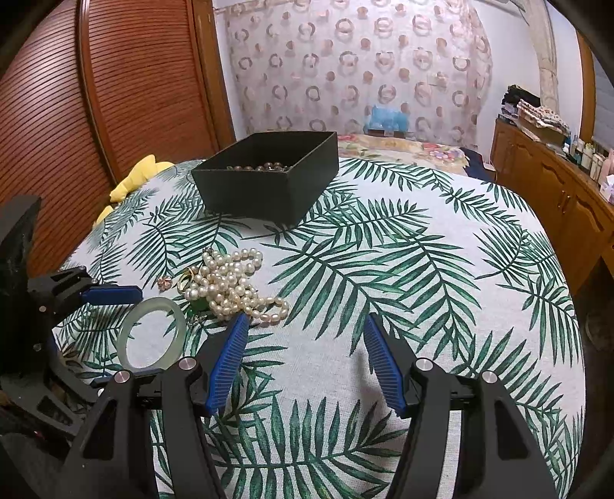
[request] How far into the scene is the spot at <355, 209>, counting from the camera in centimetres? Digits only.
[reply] 23.4
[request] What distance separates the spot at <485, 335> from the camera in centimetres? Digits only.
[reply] 12.1
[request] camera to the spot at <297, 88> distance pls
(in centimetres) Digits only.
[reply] 170.7
